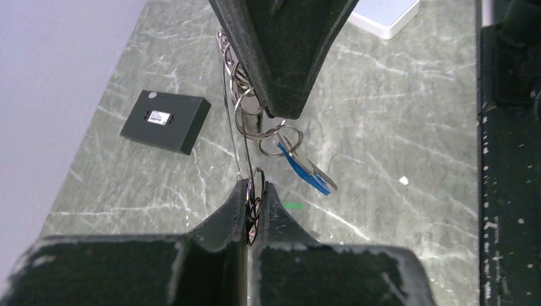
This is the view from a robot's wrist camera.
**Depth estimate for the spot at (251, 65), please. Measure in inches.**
3.4 in from the camera.

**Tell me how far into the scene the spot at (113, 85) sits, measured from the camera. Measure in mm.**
About 625 mm from the camera.

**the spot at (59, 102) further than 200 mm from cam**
Yes

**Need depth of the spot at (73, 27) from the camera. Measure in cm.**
56.7 cm, roughly.

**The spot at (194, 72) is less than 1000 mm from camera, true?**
Yes

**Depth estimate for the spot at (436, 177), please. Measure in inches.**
The camera is 12.3 in from the spot at (436, 177).

